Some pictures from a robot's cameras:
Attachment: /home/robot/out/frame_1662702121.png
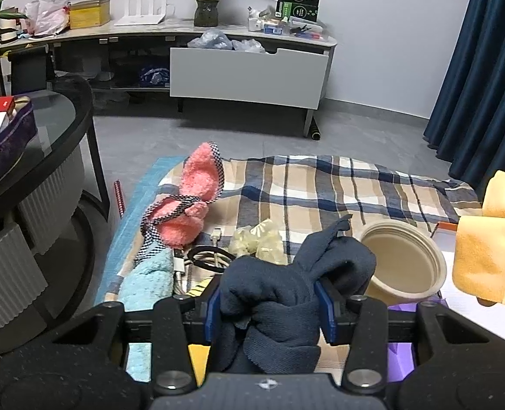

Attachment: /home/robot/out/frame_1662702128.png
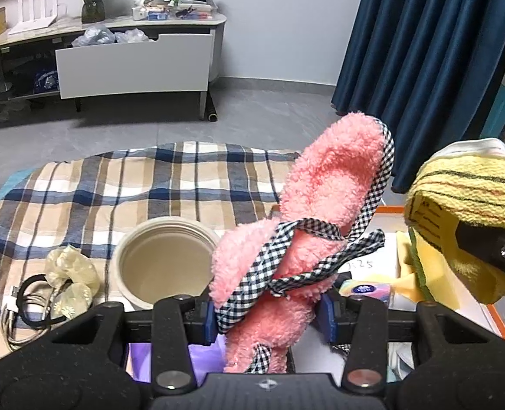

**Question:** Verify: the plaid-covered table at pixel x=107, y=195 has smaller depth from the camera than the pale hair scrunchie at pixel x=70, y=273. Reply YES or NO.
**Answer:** NO

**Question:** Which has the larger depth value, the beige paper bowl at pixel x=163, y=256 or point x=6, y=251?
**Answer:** Point x=6, y=251

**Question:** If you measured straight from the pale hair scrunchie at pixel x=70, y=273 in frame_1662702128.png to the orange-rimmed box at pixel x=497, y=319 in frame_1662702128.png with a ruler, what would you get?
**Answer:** Roughly 17.4 inches

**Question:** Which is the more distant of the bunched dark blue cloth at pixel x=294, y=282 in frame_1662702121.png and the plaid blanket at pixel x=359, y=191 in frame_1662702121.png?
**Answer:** The plaid blanket

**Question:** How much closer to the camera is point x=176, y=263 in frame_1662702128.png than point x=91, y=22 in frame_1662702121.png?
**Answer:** 36.8 inches

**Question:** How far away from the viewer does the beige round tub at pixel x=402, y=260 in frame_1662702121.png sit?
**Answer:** Roughly 11.1 inches

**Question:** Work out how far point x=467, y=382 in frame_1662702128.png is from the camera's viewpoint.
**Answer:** Roughly 1.8 inches

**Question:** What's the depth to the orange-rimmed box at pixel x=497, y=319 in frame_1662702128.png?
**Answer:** Roughly 10.1 inches

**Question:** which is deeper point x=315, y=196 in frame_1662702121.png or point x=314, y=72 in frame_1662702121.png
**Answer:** Point x=314, y=72 in frame_1662702121.png

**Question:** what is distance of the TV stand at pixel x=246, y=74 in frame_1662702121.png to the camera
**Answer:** Roughly 44.6 inches

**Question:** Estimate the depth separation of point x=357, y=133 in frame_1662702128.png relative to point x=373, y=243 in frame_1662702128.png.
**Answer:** Roughly 1.3 inches

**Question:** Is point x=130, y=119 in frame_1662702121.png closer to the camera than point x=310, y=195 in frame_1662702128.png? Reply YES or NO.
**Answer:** NO

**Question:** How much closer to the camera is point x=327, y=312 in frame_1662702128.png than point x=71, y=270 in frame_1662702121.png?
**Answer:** 24.1 inches

